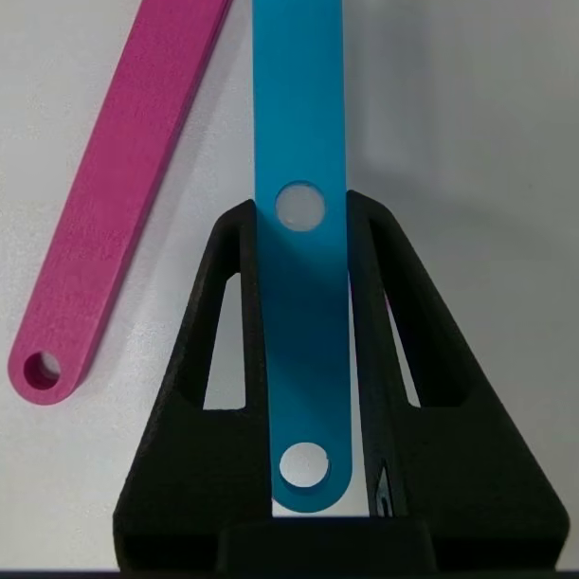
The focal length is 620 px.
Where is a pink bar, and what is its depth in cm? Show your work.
Location: (135, 153)
Opposite edges: (92, 132), (169, 161)
Size in the image = sqrt((169 - 92)^2 + (161 - 132)^2) = 82 px
Physical size: about 1.9 cm
Depth = focal length * physical size / size in the image = 620 * 1.9 / 82 = 14.4 cm
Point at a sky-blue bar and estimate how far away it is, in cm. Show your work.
Location: (298, 67)
Opposite edges: (258, 214), (345, 211)
Size in the image = sqrt((345 - 258)^2 + (214 - 211)^2) = 87 px
Physical size: about 1.8 cm
Depth = focal length * physical size / size in the image = 620 * 1.8 / 87 = 12.8 cm
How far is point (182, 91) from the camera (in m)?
0.14
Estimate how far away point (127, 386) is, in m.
0.15
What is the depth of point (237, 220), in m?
0.12
